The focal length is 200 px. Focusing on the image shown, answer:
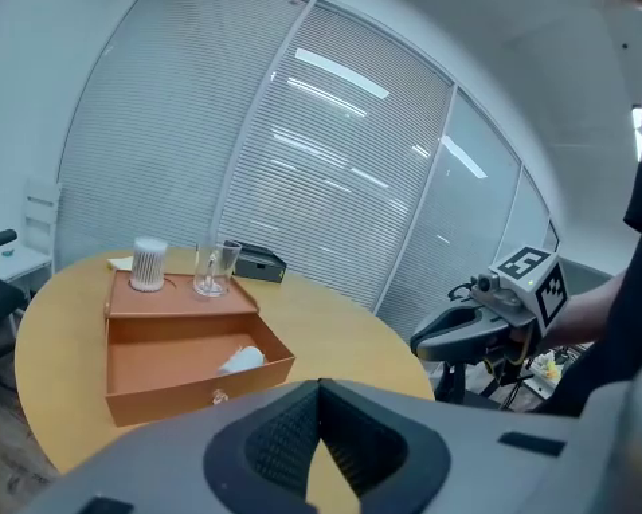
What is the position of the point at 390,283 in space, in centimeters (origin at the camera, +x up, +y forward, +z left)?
(-17.3, 128.8, -45.6)

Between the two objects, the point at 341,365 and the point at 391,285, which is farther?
the point at 391,285

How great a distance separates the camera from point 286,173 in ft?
3.279

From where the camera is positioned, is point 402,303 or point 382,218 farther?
point 402,303

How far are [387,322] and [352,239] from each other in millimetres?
684

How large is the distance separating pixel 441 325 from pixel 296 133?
1.071 m

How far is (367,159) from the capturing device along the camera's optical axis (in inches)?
42.89

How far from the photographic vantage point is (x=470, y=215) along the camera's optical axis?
137.6cm

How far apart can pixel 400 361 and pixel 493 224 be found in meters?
1.730

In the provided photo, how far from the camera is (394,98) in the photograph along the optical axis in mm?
1045

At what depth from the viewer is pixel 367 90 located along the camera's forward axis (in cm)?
99.9

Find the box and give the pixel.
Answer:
[183,380]

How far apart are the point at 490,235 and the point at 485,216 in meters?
0.199

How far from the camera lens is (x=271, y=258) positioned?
0.837 metres

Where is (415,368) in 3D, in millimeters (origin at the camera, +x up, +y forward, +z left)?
(-294, 467, -257)

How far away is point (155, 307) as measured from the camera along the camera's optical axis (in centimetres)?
23.5

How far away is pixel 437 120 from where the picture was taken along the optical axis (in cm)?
114.3
